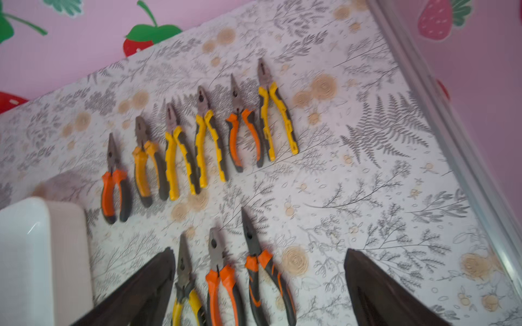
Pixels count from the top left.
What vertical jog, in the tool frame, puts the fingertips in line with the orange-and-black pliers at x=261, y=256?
Shift 14.9 cm down.

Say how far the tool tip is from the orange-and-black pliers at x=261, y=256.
The orange-and-black pliers at x=261, y=256 is 19.0 cm away.

